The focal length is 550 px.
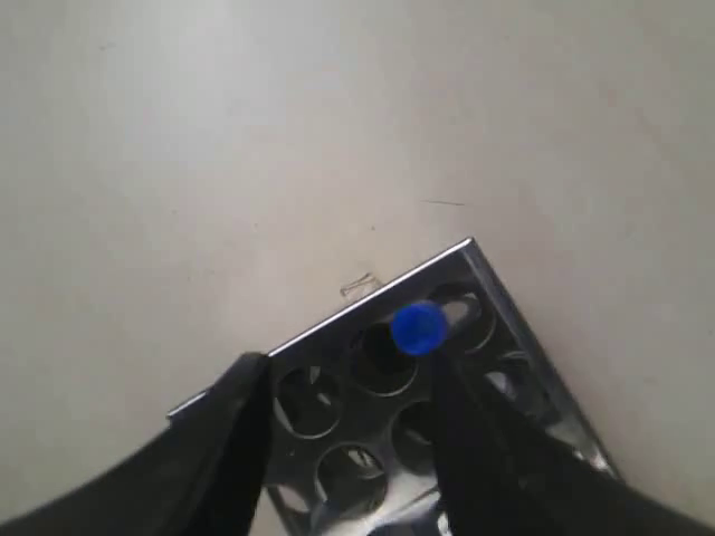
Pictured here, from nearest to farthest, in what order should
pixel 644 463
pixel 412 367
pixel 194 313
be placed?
pixel 412 367, pixel 644 463, pixel 194 313

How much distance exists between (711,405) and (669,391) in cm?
1.7

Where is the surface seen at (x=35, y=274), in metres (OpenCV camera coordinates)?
(-0.159, 0.014, 0.275)

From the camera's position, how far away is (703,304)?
0.231 m

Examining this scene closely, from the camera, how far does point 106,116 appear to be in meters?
0.277

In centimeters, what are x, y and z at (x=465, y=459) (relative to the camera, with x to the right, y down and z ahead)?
(1.8, 3.6, 9.3)

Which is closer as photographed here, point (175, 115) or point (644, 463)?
point (644, 463)

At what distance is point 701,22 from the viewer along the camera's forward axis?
0.786ft

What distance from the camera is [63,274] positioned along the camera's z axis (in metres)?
0.273

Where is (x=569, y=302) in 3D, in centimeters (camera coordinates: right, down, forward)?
(9.2, 2.5, 23.8)

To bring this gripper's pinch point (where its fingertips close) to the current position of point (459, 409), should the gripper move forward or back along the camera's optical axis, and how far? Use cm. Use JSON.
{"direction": "back", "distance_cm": 2.4}

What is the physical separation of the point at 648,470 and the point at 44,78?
33.7 cm

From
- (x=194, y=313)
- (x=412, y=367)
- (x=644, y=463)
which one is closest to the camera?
(x=412, y=367)

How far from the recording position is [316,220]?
257 millimetres

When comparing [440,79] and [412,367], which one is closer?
[412,367]

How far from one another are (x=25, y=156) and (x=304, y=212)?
0.148 m

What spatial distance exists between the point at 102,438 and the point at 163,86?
0.564 feet

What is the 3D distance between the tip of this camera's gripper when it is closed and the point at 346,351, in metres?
0.045

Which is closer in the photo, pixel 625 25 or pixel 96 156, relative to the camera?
pixel 625 25

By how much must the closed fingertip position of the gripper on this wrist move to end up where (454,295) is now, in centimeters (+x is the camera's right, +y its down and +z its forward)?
(2.9, -1.7, 4.1)

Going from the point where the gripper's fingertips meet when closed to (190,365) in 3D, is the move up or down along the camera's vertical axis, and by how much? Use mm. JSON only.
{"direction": "down", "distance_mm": 25}

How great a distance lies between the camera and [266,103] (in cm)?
26.6

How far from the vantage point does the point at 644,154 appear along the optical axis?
0.239 metres

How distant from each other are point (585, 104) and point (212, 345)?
20.1 centimetres

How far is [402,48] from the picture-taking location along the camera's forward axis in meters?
0.258

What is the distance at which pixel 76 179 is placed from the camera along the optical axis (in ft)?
0.907

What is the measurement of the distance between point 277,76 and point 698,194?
19.4 centimetres
